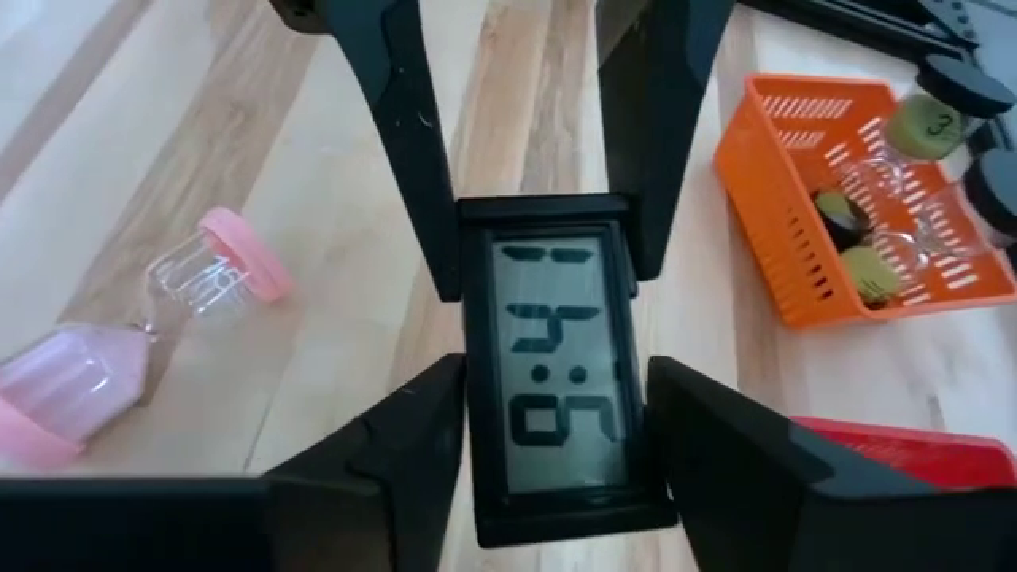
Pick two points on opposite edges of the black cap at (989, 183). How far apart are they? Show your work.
True size ~ 3.2 cm
Edge pixels: (989, 151), (989, 223)
Apparent size = 223 - 151 = 72 px
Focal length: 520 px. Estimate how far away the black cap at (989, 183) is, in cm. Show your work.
Depth = focal length * true size / apparent size = 520 * 3.2 / 72 = 23.1 cm
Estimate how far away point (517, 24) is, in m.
0.350
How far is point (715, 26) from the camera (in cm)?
9.1
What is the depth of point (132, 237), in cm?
22.7
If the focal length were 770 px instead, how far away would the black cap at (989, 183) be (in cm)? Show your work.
Depth = focal length * true size / apparent size = 770 * 3.2 / 72 = 34.2 cm
